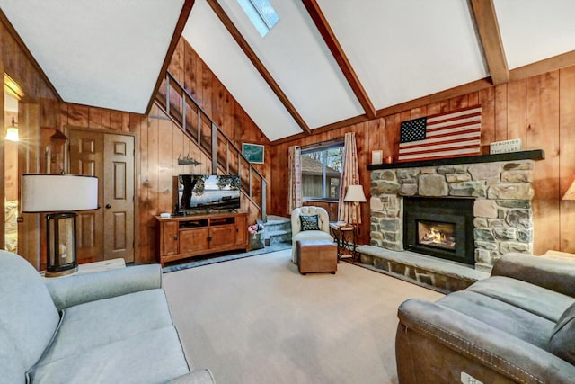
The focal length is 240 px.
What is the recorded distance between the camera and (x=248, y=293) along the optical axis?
2748 millimetres

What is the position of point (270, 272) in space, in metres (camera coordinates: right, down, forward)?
(-0.24, 1.15, 3.44)

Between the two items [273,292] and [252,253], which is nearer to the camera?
[273,292]

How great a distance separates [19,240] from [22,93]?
4.73 feet

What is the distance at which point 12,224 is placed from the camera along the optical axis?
273 cm

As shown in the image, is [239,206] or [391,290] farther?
[239,206]

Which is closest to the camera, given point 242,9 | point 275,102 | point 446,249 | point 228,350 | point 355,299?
point 228,350

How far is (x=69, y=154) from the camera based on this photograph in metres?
3.45

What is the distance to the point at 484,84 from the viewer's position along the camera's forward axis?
284 centimetres

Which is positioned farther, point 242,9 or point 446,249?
point 242,9

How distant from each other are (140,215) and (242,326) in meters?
2.89

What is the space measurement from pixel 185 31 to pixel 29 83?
3519mm

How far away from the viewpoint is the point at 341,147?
4746 millimetres

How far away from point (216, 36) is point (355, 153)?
3567mm

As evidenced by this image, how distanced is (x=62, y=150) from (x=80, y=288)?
2712mm

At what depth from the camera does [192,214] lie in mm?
4176

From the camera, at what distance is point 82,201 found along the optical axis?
1829 millimetres

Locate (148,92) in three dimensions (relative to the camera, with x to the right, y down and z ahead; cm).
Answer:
(-184, -133, 318)

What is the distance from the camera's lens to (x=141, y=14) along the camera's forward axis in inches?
77.5

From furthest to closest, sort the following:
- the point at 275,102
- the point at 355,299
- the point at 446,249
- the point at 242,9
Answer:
the point at 275,102, the point at 242,9, the point at 446,249, the point at 355,299

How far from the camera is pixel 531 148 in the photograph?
256 cm

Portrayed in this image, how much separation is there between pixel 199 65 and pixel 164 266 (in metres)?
4.34

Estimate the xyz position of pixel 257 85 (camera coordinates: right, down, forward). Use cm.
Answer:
(-64, -225, 508)
